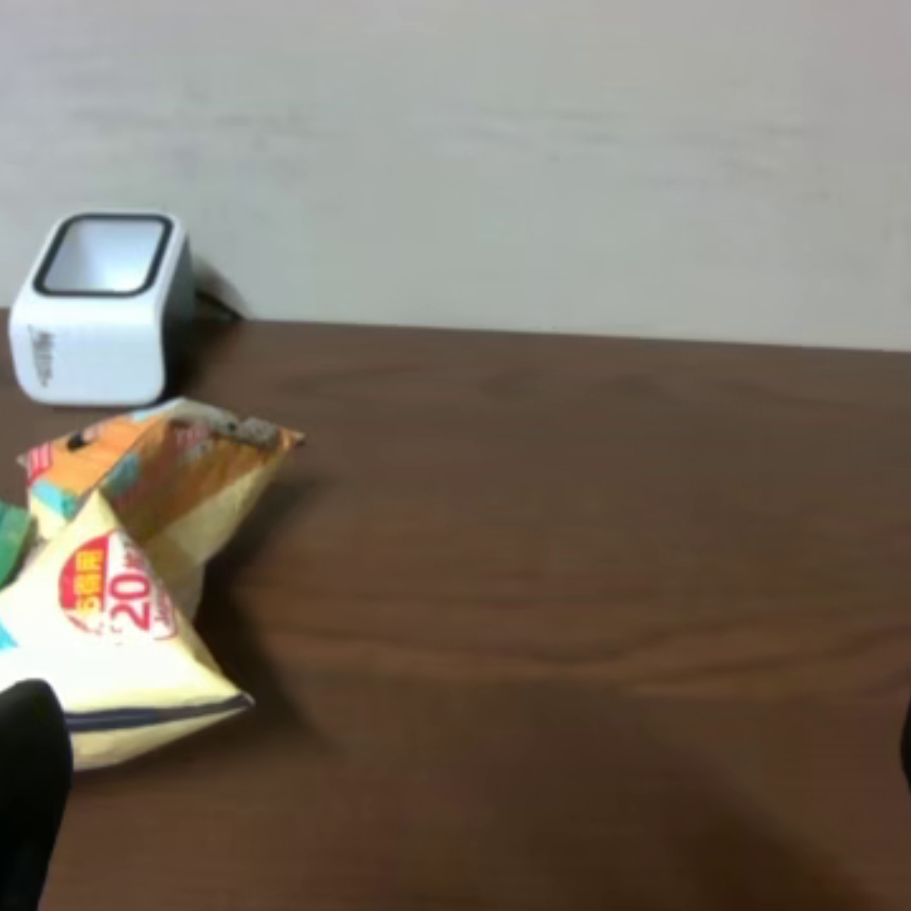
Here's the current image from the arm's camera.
To lose sight of the snack bag at pixel (82, 628) as quickly as possible by panning, which way should the camera go, left or right?
=> Right.
If the snack bag at pixel (82, 628) were pushed to the left in the image, would it end up nearer the photo's centre?
=> No.
